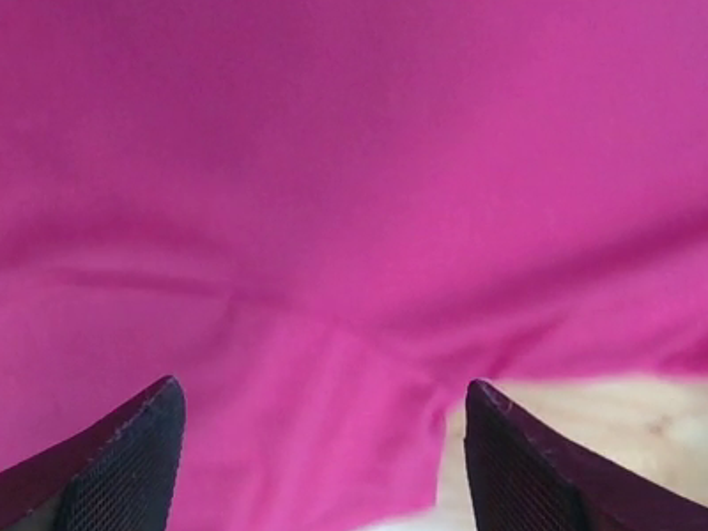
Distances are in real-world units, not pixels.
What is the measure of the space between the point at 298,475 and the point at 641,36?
0.202m

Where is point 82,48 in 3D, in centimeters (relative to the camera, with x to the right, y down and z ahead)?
(-6.4, -5.1, 16.2)

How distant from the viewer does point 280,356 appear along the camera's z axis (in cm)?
23.9

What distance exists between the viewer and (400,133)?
210 mm

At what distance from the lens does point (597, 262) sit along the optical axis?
280 mm

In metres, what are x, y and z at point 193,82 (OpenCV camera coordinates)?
(-0.041, -0.047, 0.177)

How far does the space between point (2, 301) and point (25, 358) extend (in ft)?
0.071

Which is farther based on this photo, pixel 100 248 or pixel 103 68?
pixel 100 248

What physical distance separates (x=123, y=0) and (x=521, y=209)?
0.148 metres

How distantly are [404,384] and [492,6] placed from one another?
14.2 centimetres

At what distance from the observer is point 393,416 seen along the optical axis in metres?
0.281

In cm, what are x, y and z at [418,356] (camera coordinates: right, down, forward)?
(2.5, 3.5, 26.7)

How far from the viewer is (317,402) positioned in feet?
0.849

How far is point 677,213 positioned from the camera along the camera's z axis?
0.283 m

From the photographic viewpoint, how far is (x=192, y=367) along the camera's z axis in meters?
0.225

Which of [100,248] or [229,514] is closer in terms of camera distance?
[100,248]

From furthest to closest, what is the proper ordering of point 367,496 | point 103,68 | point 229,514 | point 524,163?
point 367,496 → point 229,514 → point 524,163 → point 103,68

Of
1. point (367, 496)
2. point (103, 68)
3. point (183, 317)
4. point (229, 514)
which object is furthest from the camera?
point (367, 496)

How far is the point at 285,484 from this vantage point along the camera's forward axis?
278 mm

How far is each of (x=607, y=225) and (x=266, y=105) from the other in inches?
5.87

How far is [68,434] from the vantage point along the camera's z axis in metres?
0.219

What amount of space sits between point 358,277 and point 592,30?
0.105 meters

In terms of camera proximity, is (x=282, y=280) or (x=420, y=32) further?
(x=282, y=280)
